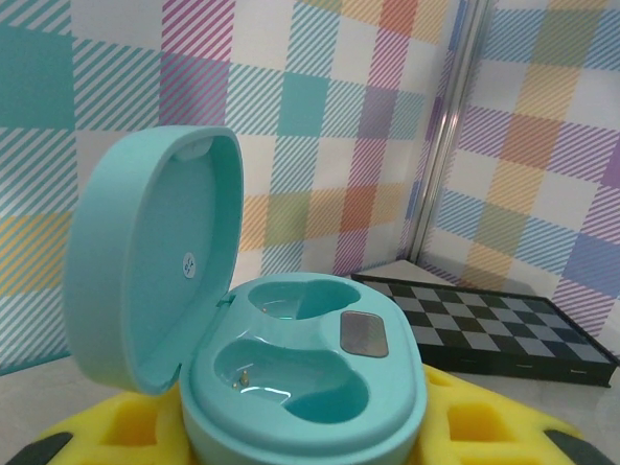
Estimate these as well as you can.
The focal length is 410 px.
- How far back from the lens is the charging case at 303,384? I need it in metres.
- roughly 0.069 metres
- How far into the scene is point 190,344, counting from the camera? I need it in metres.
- roughly 0.074 metres
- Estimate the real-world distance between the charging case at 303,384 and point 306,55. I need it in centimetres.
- roughly 57.6 centimetres
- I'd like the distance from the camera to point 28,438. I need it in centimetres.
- roughly 36.2 centimetres
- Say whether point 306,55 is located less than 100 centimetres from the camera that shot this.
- yes
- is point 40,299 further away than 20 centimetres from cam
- yes
